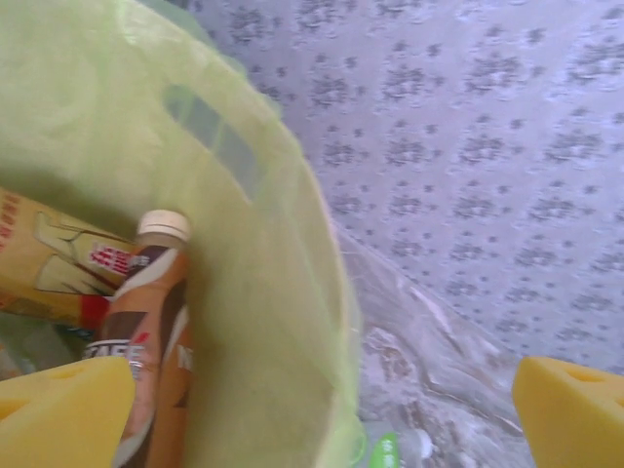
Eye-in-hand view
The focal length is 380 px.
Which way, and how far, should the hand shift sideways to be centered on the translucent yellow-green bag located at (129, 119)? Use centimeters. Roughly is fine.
left by 11
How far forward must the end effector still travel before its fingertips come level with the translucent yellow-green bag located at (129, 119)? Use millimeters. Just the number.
160
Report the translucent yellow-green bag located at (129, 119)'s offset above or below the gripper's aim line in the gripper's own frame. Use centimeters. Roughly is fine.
up by 4
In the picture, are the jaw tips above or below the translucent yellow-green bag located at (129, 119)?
below
